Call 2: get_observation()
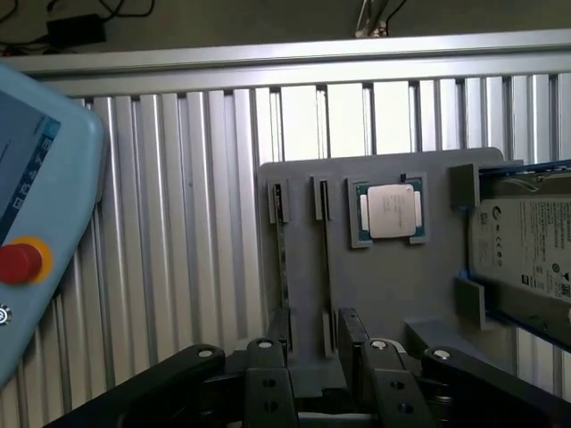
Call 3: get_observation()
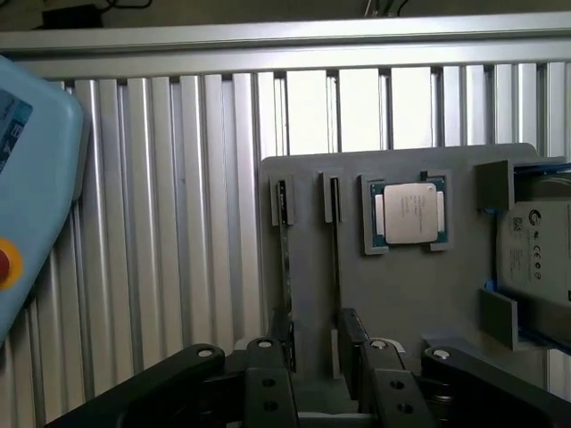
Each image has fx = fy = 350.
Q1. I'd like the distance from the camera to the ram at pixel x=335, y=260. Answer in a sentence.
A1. The camera's distance to the ram at pixel x=335, y=260 comes out to 24.8 cm.

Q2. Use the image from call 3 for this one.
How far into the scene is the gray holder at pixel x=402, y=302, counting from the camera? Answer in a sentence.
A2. The camera is separated from the gray holder at pixel x=402, y=302 by 26.5 cm.

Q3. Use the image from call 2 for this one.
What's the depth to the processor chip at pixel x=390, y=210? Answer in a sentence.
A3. Measured from the camera, the processor chip at pixel x=390, y=210 is 28.3 cm away.

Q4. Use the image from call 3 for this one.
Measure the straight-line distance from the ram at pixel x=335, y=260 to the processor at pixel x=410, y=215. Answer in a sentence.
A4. The segment joining the ram at pixel x=335, y=260 and the processor at pixel x=410, y=215 has a length of 6.1 cm.

